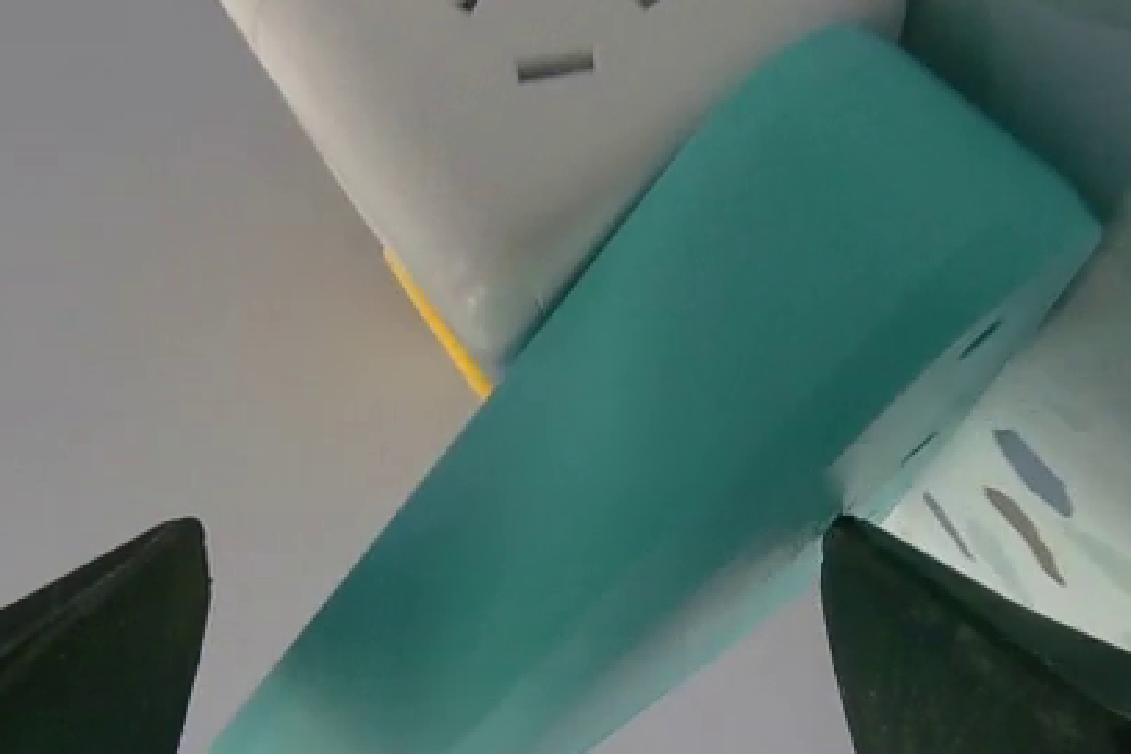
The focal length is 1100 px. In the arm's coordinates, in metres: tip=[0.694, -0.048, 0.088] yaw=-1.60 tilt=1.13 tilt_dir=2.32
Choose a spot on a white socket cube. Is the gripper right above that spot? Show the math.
White socket cube: at (530, 40)
Where the gripper would land: (513, 547)
Offset right in the picture ≈ -0.044 m
Offset up in the picture ≈ 0.045 m
Picture right, in the arm's axes = (cos(yaw), sin(yaw)) = (cos(-1.60), sin(-1.60)) = (-0.029, -1.000)
Picture up, in the arm's axes = (-sin(yaw), cos(yaw)) = (1.000, -0.029)
Move = offset right × picture right + offset up × picture up = -0.044 × (-0.029, -1.000) + 0.045 × (1.000, -0.029) = (0.046, 0.043) m
Target = tip + move = (0.694, -0.048) + (0.046, 0.043) = (0.740, -0.005) m
Length of the move = √(0.046² + 0.043²) = 0.063 m
Lined up (within 0.02 m)? 0.063 ≥ 0.02, so no
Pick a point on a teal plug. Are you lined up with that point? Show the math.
Teal plug: at (724, 456)
Where the gripper would land: (513, 547)
Offset right in the picture ≈ 0.000 m
Offset up in the picture ≈ 0.049 m
Picture right, in the arm's axes = (cos(yaw), sin(yaw)) = (cos(-1.60), sin(-1.60)) = (-0.029, -1.000)
Picture up, in the arm's axes = (-sin(yaw), cos(yaw)) = (1.000, -0.029)
Move = offset right × picture right + offset up × picture up = 0.000 × (-0.029, -1.000) + 0.049 × (1.000, -0.029) = (0.049, -0.001) m
Target = tip + move = (0.694, -0.048) + (0.049, -0.001) = (0.743, -0.049) m
Length of the move = √(0.049² + (-0.001)²) = 0.049 m
Lined up (within 0.02 m)? 0.049 ≥ 0.02, so no
